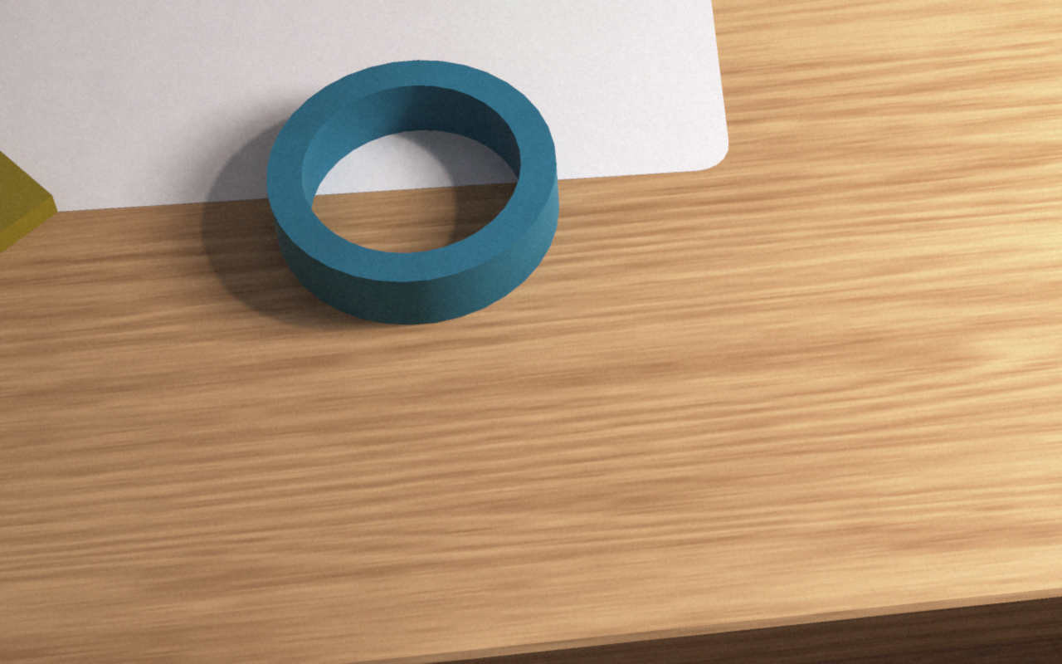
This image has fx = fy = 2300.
* **depth reading for pixel (131, 633) (inches):** 28.3
* **more remote of pixel (788, 384) and pixel (969, 661):** pixel (969, 661)
* **depth to pixel (519, 175) (inches):** 31.1
* **pixel (811, 159) distance to camera (inches):** 32.3
* **lens-to-pixel (241, 593) distance (inches):** 28.5
